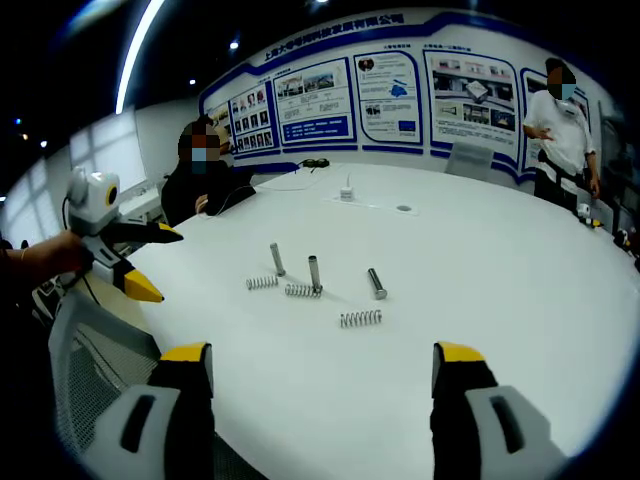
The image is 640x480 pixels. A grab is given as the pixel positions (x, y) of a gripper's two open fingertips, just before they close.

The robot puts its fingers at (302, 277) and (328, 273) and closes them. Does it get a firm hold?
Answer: Yes

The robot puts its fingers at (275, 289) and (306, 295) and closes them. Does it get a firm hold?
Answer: No

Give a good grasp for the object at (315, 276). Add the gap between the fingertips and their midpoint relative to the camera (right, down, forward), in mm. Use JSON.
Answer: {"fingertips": [[274, 275], [331, 278]], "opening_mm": 87, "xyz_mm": [-31, 43, 298]}

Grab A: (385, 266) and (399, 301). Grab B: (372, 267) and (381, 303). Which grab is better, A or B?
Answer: B

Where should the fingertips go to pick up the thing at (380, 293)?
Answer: [[366, 285], [386, 282]]

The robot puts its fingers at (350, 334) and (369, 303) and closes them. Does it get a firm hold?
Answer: No

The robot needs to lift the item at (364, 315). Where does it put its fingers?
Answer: [[331, 320], [389, 316]]

